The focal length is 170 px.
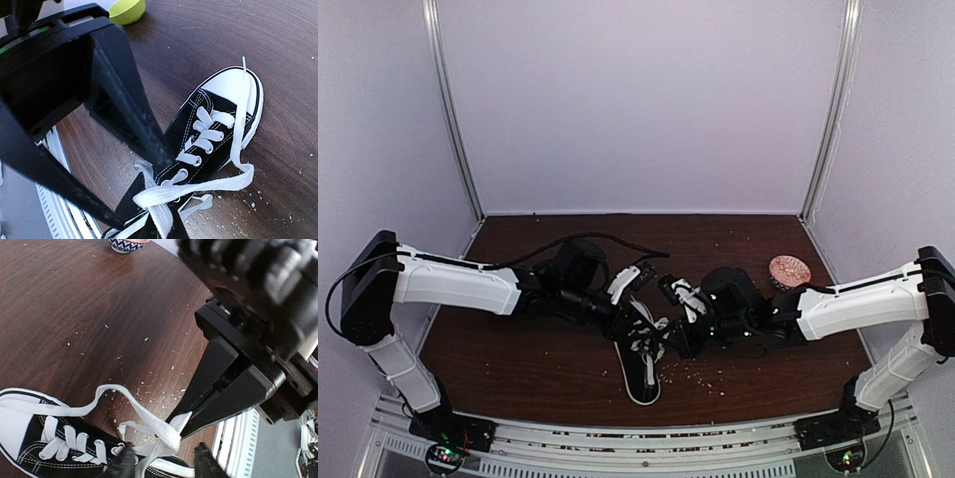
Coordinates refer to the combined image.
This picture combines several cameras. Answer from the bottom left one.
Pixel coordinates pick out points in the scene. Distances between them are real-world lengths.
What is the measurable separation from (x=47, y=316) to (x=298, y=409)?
0.991ft

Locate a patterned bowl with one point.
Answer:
(127, 244)

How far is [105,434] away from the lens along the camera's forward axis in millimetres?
154

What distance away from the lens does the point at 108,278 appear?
0.290 metres

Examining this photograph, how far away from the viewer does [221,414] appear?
8.6 cm

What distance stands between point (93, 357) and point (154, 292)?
201 millimetres

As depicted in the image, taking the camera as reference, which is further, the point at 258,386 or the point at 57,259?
the point at 57,259

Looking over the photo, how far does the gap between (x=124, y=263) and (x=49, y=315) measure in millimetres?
221

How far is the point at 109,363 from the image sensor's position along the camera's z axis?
0.744 ft

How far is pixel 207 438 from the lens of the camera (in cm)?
25.6

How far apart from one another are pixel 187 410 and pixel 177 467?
0.103 m

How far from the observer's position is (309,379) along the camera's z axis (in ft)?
0.226

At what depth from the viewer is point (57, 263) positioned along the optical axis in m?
0.243

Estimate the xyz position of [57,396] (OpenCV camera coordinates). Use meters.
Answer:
(-0.129, 0.041, 0.174)

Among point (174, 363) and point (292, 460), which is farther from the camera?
point (292, 460)

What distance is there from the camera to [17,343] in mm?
166

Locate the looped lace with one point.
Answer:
(149,420)

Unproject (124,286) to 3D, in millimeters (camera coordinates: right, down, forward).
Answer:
(-76, -152, 301)
